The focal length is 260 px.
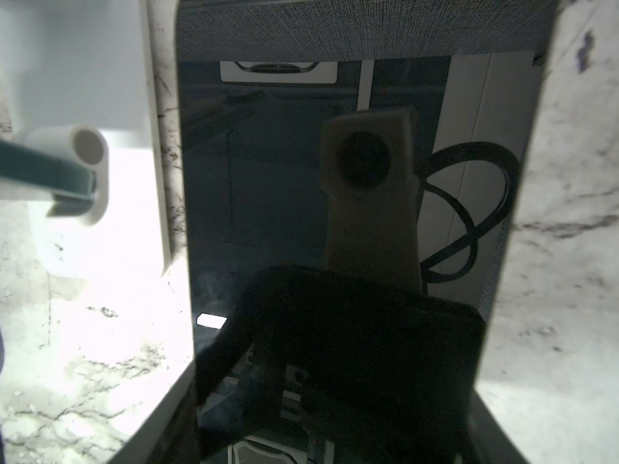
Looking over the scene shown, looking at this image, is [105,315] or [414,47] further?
[105,315]

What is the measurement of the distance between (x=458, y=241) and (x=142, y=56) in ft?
0.40

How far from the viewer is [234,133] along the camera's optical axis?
0.09 m

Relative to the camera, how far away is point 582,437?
96 millimetres

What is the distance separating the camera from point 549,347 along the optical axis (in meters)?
0.09

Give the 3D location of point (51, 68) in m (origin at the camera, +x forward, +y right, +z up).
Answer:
(0.088, -0.095, 0.056)

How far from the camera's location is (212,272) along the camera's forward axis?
107 mm

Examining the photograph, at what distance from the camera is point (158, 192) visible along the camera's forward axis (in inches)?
3.76

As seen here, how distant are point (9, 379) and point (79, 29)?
183 millimetres

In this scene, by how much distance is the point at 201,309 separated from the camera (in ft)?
0.37

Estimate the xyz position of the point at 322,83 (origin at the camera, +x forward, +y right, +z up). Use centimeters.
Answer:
(8.4, 0.4, 4.6)

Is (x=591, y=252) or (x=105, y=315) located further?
(x=105, y=315)

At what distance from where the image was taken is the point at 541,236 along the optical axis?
0.09 m

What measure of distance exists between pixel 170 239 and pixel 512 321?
0.425ft

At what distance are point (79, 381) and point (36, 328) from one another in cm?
3.4

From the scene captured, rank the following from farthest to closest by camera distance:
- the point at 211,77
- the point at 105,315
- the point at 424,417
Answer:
1. the point at 105,315
2. the point at 211,77
3. the point at 424,417

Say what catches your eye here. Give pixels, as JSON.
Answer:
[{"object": "phone", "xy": [277, 201]}]

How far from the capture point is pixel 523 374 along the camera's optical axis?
95 millimetres
